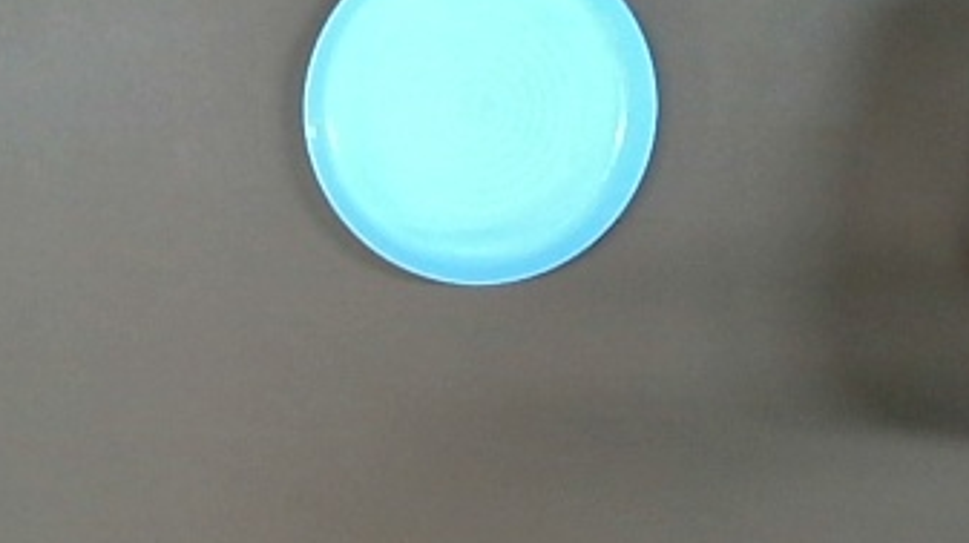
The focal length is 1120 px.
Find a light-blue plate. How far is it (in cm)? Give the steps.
Pixel: (484, 84)
Edges: (306, 107), (657, 107)
Span in pixels = 657 - 306 = 351 px
True span ≈ 18.5 cm
Distance = focal length * true span / span in pixels = 1120 * 18.5 / 351 = 59.0 cm
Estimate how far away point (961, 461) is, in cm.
62.5
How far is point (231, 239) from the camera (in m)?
0.615
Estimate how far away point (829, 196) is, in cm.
60.9
